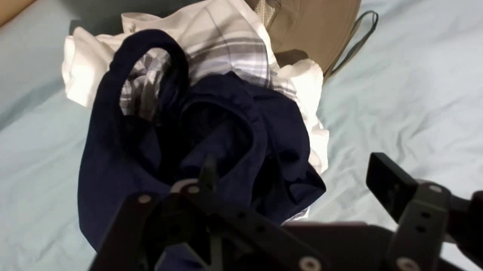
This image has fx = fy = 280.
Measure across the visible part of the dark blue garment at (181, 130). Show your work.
Physical span: about 18.3 cm
Edge pixels: (85, 144), (300, 114)
Span in the image = sqrt((300 - 85)^2 + (144 - 114)^2) = 217 px
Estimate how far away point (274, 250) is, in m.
0.074
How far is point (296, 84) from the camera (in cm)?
34.3
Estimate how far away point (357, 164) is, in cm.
51.2
